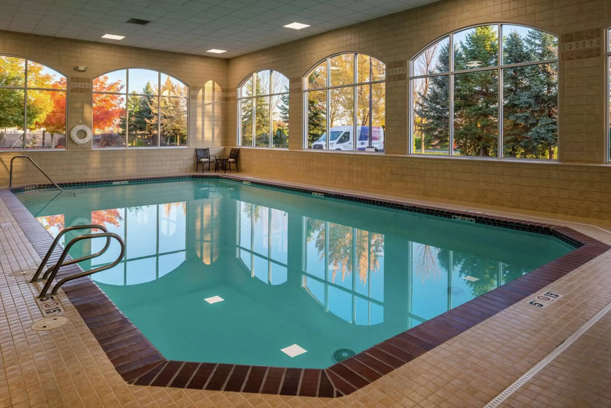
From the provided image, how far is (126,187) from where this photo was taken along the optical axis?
10359mm

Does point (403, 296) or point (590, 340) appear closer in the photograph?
point (590, 340)

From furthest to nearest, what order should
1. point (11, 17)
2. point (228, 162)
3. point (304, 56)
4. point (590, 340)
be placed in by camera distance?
point (228, 162) > point (304, 56) > point (11, 17) > point (590, 340)

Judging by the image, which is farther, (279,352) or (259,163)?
(259,163)

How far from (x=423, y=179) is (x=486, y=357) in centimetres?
608

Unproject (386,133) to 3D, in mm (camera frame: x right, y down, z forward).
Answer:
(1582, -1387, 8820)

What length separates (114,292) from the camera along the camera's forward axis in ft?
12.6

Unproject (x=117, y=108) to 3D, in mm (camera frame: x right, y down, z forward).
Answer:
(-4881, -2476, 11656)

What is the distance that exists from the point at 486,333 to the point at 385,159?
251 inches

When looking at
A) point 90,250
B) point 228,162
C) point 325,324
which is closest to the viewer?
point 325,324

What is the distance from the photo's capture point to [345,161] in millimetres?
9727

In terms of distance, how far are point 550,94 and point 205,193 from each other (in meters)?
6.53

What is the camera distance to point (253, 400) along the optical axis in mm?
1993

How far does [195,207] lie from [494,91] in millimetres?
5343

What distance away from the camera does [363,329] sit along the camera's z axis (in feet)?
10.4

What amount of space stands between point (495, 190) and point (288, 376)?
5.99 m

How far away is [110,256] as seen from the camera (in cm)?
489

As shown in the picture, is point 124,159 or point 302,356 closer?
point 302,356

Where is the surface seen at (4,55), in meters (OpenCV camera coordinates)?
(-6.66, -3.27, 9.95)

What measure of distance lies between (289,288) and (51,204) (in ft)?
19.1

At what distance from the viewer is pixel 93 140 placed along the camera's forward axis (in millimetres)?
11352

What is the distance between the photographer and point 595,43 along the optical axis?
19.8 ft

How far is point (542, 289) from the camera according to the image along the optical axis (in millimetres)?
3488
